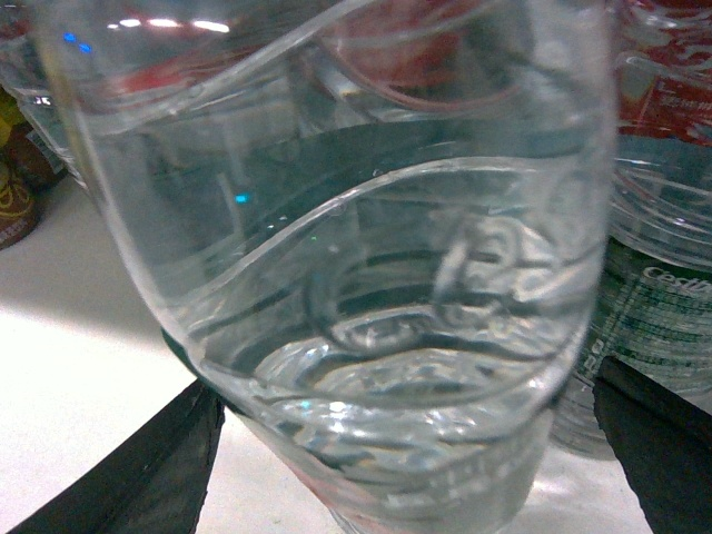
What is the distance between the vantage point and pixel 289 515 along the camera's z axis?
0.546 feet

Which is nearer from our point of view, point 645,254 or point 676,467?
point 676,467

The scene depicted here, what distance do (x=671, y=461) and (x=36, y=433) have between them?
0.817 feet

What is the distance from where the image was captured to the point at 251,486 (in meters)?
0.17

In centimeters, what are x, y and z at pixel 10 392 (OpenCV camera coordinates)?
(-18.1, 6.0, 22.5)

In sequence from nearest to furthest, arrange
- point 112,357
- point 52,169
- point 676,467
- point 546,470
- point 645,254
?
point 676,467 < point 645,254 < point 546,470 < point 112,357 < point 52,169

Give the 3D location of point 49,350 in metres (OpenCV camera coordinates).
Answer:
(-0.171, 0.041, 0.240)

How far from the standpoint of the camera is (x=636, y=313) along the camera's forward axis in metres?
0.10

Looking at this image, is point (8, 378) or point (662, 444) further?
point (8, 378)

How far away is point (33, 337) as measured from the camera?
248mm

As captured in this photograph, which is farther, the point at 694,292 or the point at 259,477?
the point at 259,477

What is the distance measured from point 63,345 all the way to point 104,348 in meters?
0.03

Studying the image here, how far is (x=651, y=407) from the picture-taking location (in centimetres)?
8.1

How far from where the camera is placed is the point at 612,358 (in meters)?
0.10

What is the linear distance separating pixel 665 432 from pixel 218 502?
0.519ft

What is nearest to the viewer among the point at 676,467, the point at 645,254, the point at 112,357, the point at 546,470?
the point at 676,467

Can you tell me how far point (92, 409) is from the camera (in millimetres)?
211

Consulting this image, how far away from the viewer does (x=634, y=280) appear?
0.331ft

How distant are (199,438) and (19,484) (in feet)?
0.56

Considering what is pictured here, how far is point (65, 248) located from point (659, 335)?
13.01 inches

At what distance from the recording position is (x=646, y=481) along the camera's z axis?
8.3 centimetres

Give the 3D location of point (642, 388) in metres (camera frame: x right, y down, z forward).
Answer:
(0.053, 0.022, 0.085)

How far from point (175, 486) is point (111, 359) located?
181 millimetres
